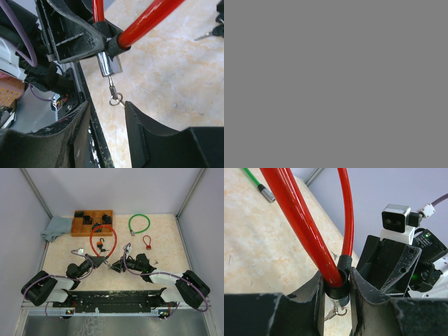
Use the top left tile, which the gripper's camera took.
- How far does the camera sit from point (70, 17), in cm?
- 15.1 cm
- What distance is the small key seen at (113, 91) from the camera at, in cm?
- 15.4 cm
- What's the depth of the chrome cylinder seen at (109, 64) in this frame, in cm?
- 14.9 cm
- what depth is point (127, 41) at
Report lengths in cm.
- 11.5 cm
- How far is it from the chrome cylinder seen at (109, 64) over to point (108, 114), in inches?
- 8.2 in
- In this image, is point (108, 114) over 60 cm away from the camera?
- no
